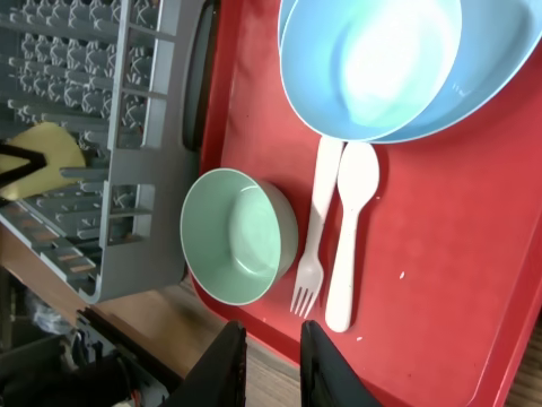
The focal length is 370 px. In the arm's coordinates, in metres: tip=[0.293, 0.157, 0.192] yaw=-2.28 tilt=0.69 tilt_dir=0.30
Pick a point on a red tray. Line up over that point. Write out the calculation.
Red tray: pixel (456, 260)
Going straight down, the gripper lands at: (435, 234)
Offset right in the picture ≈ 0.014 m
Offset up in the picture ≈ -0.017 m
Picture right, in the arm's axes = (cos(yaw), sin(yaw)) = (cos(-2.28), sin(-2.28)) = (-0.651, -0.759)
Picture up, in the arm's axes = (-sin(yaw), cos(yaw)) = (0.759, -0.651)
Move = offset right · picture right + offset up · picture up = 0.014 · (-0.651, -0.759) + (-0.017) · (0.759, -0.651) = (-0.022, 0.000) m
Target = tip + move = (0.293, 0.157) + (-0.022, 0.000) = (0.271, 0.157) m
Distance to move = √((-0.022)² + 0.000²) = 0.022 m
Lined up to begin with (within 0.02 m)? 0.022 ≥ 0.02, so no
